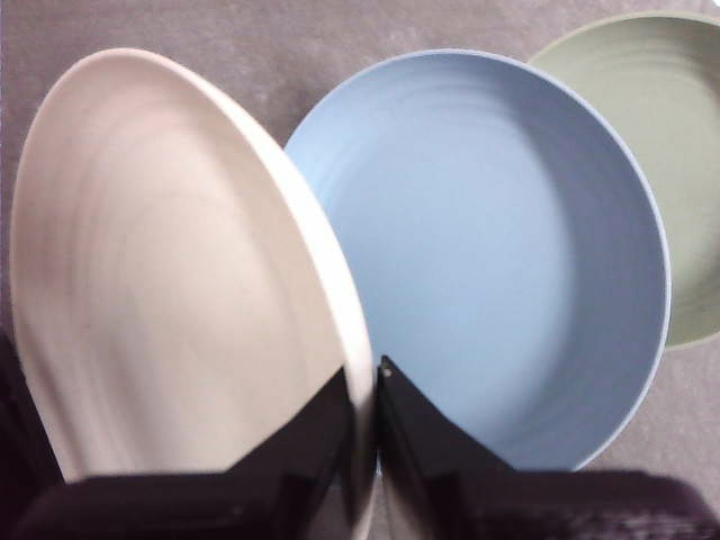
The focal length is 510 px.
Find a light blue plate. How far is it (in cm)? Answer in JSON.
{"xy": [491, 210], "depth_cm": 23.9}
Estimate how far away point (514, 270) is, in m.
0.237
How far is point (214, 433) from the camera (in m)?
0.177
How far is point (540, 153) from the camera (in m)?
0.223
